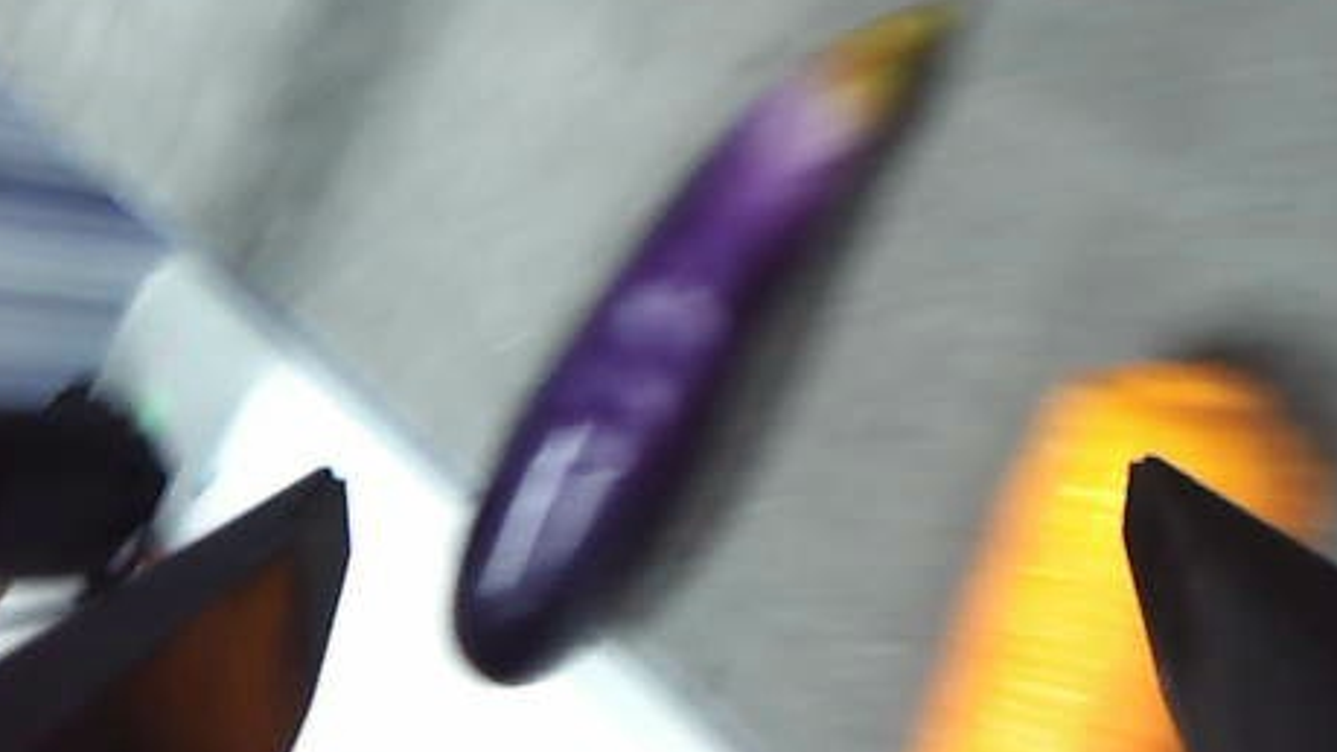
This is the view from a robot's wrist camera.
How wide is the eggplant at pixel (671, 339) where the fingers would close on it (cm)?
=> About 3.8cm, judging by the image.
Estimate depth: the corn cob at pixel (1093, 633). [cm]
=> Roughly 23.4cm.
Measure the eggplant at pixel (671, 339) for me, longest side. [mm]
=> 181mm or so.
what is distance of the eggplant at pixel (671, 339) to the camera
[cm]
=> About 30.6cm from the camera.
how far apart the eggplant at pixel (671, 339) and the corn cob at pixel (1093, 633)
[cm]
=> About 11.5cm apart.
